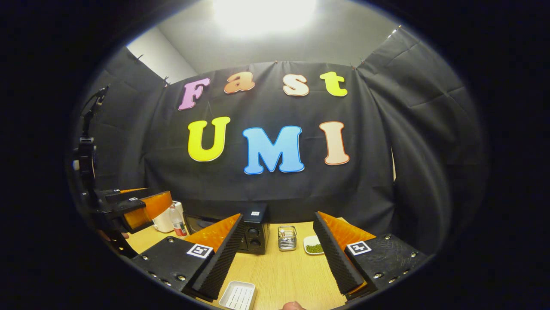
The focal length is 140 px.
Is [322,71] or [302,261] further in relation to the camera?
[322,71]

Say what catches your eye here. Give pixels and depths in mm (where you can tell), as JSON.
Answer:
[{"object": "bottle", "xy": [176, 220], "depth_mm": 424}, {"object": "oven", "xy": [253, 232], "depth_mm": 397}, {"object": "wooden table", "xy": [283, 267]}]

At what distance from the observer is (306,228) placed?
61.3cm

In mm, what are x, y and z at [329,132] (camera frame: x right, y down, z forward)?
(319, -176, 788)

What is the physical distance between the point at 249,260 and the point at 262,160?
585mm

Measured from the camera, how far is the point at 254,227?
0.406 meters

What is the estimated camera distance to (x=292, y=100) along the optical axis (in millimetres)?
831

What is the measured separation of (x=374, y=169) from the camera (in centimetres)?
69.8

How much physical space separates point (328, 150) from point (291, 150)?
0.730 ft

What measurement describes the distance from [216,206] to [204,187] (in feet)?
0.514

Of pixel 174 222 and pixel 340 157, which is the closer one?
pixel 174 222

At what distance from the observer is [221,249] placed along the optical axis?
0.233 feet

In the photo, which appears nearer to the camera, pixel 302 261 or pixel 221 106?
pixel 302 261

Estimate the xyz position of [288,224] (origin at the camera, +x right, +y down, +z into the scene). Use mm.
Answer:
(63, 424, 697)

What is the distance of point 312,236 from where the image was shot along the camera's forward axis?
0.501 m

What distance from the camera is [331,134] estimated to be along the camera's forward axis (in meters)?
0.786

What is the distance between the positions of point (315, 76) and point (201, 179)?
1.166 m

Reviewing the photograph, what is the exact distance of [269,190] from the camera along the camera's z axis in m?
0.758
